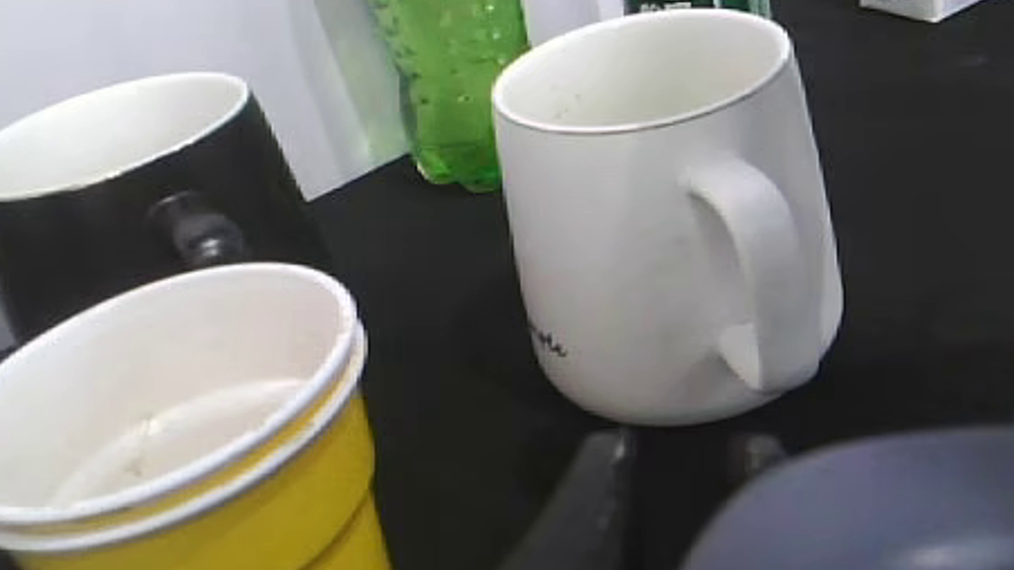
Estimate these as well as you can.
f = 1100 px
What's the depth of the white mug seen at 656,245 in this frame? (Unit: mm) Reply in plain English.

From where the picture was taken, the white mug seen at 656,245 is about 266 mm away.

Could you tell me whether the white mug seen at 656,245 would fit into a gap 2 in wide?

no

